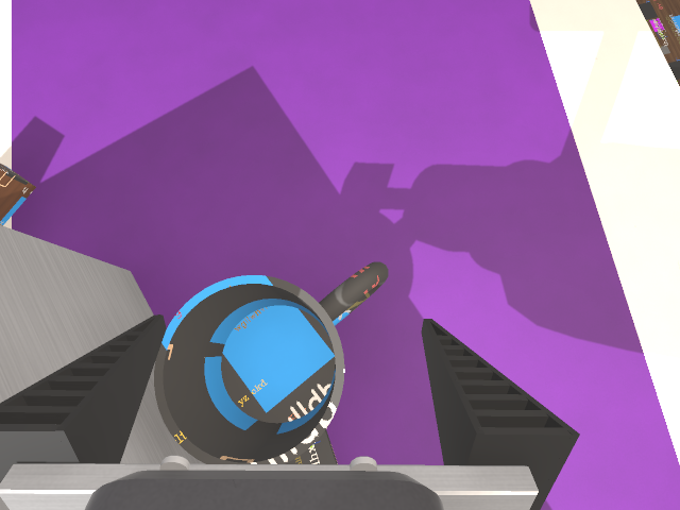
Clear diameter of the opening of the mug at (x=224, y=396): 66 millimeters
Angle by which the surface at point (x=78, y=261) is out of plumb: 0°
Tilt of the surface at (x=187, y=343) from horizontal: 89°
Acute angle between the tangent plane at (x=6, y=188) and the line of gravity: 0°
